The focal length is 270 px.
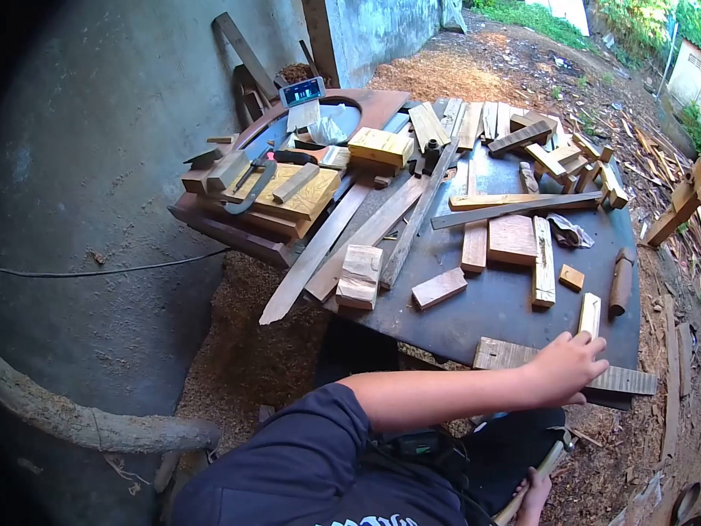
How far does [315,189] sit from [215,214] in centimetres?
26.9

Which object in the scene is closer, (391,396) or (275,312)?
(391,396)

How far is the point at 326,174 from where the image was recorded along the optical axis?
492 millimetres

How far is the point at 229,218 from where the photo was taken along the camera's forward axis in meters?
0.551

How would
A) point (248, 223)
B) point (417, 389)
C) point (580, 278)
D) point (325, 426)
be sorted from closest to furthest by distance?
point (325, 426) → point (417, 389) → point (580, 278) → point (248, 223)

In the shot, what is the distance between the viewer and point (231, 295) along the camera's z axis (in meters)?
1.169

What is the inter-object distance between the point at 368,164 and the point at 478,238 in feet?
1.004

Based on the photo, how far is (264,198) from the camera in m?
0.498

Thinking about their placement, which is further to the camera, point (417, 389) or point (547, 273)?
point (547, 273)

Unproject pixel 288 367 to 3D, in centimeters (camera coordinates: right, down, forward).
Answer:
(-27.4, 44.2, 107.8)

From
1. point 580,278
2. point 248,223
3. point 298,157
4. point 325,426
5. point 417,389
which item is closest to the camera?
point 325,426

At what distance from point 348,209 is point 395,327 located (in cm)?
27.5

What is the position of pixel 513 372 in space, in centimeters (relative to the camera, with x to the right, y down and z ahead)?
(18.6, 12.8, 25.3)

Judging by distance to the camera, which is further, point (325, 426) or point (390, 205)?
point (390, 205)

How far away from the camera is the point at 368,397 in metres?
0.277

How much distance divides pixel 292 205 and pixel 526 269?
0.432 m

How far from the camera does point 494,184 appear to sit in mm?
519

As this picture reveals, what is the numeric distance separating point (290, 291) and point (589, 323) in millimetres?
538

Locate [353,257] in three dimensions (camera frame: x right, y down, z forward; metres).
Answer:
(0.004, -0.009, 0.433)

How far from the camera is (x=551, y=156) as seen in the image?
0.398 m

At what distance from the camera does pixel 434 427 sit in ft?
1.271

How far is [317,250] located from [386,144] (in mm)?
272

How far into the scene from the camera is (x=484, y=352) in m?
0.339
